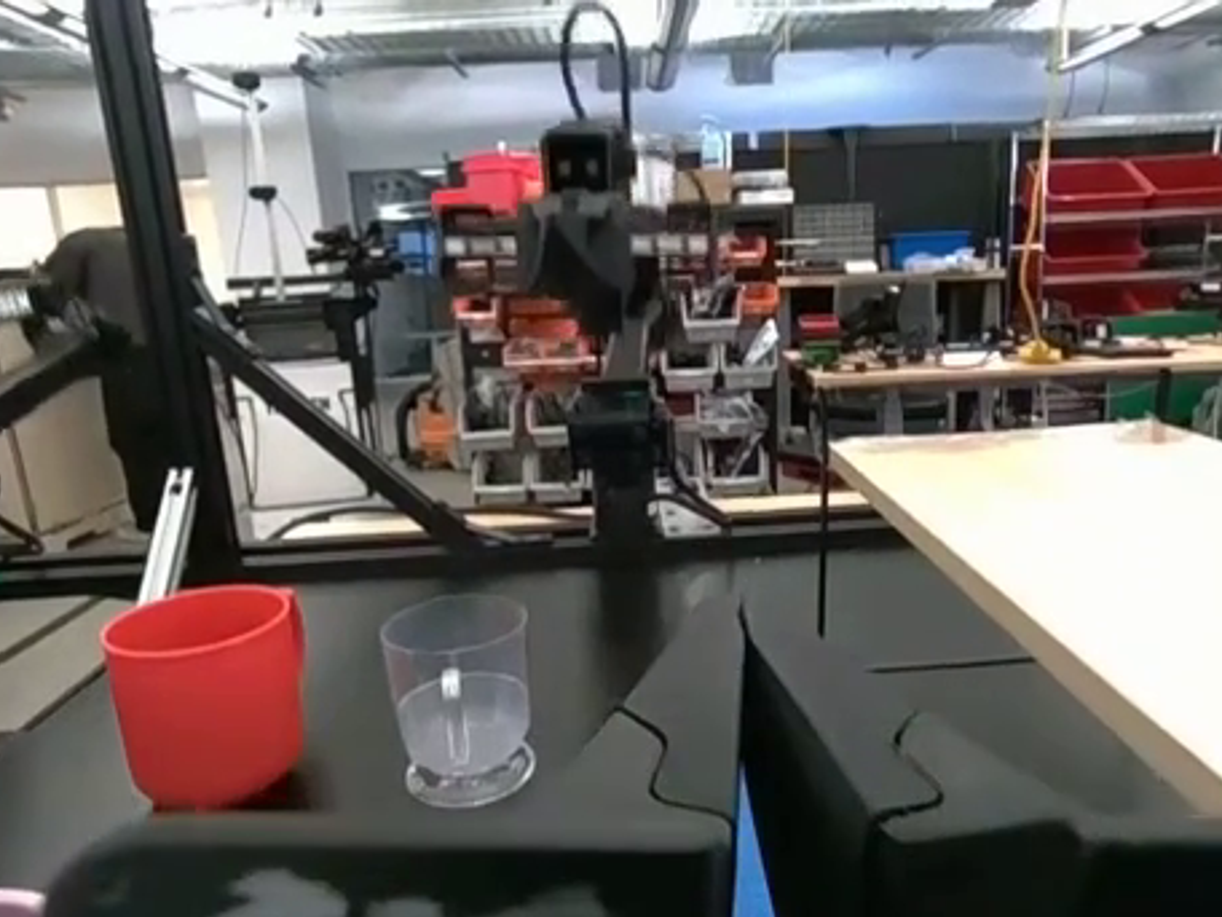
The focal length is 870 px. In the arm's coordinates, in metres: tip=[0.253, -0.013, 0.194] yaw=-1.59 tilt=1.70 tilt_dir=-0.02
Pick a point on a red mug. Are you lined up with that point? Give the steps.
Red mug: at (205, 695)
Where the gripper would land if it went straight down: below the image
Gap right in the image ≈ -0.228 m
Gap up in the image ≈ 0.267 m
Image right, in the arm's axes = (cos(yaw), sin(yaw)) = (cos(-1.59), sin(-1.59)) = (-0.019, -1.000)
Image up, in the arm's axes = (-sin(yaw), cos(yaw)) = (1.000, -0.019)
Move = gap right × image right + gap up × image up = -0.228 × (-0.019, -1.000) + 0.267 × (1.000, -0.019) = (0.271, 0.223) m
New position = tip + move = (0.253, -0.013) + (0.271, 0.223) = (0.524, 0.210) m
Length of the move = √(0.271² + 0.223²) = 0.351 m
Lined up (within 0.02 m)? 0.351 ≥ 0.02, so no
